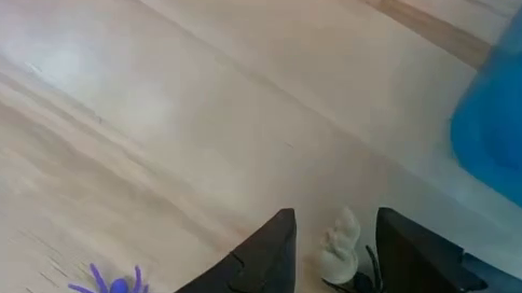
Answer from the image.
In image coordinates, is the purple spider located at (115, 285) located right or left of the pale whitish ghost trinket located at (338, 251)?
(A) right
(B) left
Answer: (B) left
Taking the black spider located at (362, 291) as the fixed target, in which direction, right or left, must the purple spider located at (115, 285) travel within the frame?
(A) left
(B) right
Answer: (B) right
